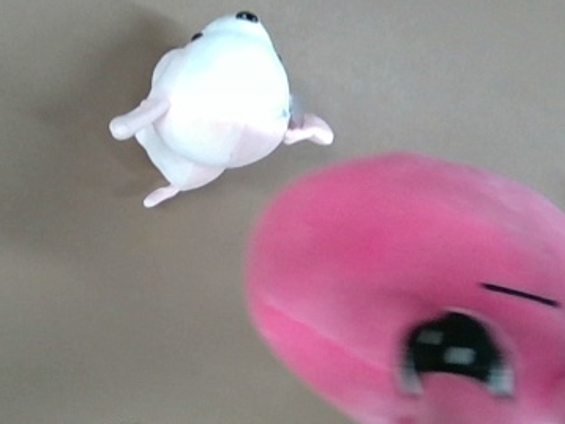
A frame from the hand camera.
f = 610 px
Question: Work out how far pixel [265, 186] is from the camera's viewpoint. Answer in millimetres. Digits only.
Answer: 630

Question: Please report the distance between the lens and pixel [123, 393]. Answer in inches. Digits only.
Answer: 25.1

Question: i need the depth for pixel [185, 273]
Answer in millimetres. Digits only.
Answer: 625

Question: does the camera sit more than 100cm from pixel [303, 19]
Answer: no

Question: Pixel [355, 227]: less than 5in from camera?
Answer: no

